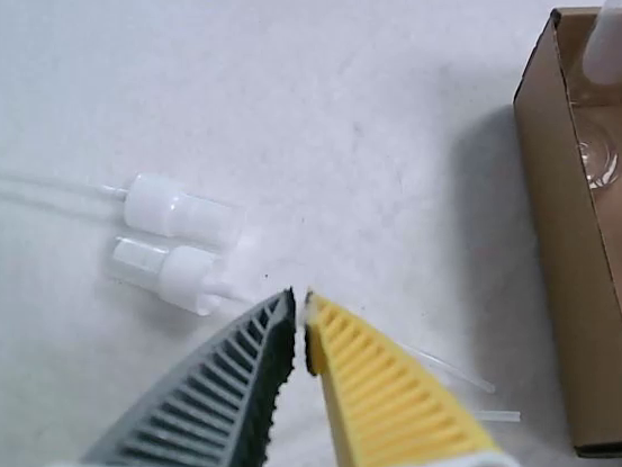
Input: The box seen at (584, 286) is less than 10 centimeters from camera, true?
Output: no
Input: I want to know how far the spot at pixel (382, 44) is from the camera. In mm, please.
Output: 310 millimeters
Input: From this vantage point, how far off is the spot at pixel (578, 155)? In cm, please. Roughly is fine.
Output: 21 centimeters
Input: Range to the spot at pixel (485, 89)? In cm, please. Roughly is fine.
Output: 29 centimeters
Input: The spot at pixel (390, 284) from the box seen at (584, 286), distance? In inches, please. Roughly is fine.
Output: 3 inches
